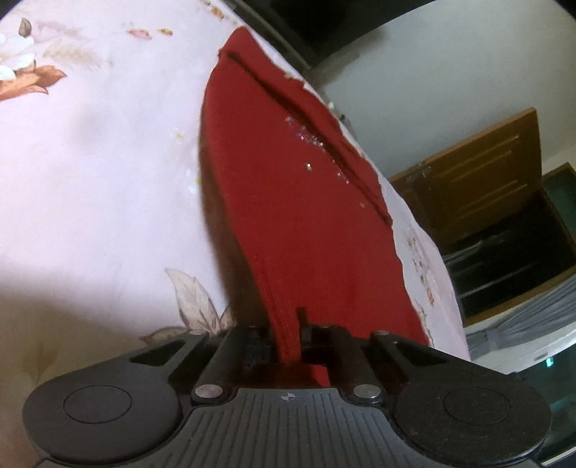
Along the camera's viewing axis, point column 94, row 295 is 88 mm out.
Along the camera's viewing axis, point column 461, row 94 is 1109 mm out.
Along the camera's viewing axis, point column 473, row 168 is 1374 mm out.
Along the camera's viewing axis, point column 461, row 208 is 1636 mm out.
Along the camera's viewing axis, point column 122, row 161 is 115 mm out.
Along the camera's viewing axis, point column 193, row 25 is 210 mm out.
